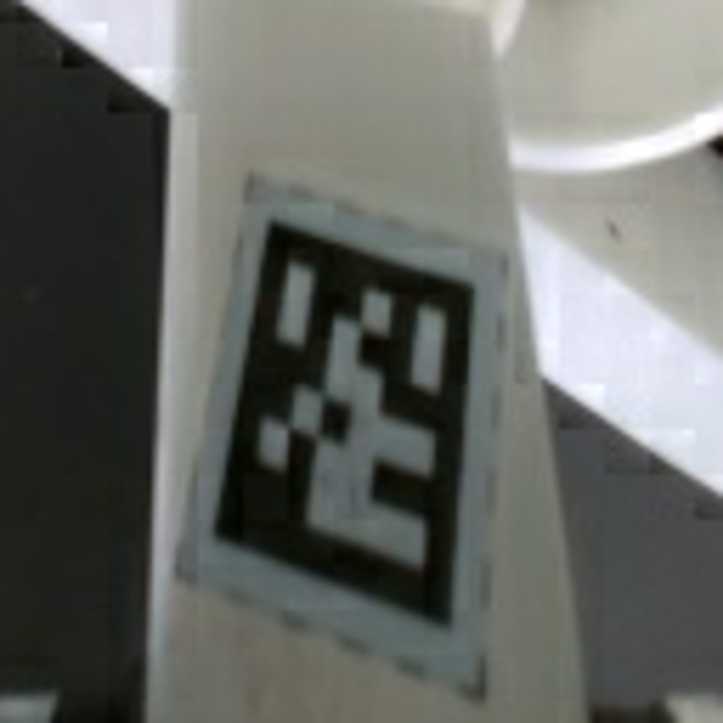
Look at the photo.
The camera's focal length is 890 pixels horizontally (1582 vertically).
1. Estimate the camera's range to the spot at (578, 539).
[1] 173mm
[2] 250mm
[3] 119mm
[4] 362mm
2
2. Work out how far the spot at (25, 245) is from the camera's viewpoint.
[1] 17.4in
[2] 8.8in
2
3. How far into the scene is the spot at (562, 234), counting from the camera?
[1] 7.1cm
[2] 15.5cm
2
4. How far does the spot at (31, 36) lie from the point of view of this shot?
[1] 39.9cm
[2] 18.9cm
2
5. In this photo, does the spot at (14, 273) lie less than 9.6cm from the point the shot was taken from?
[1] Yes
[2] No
2
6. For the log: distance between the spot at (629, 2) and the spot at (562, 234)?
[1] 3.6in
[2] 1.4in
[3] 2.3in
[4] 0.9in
4
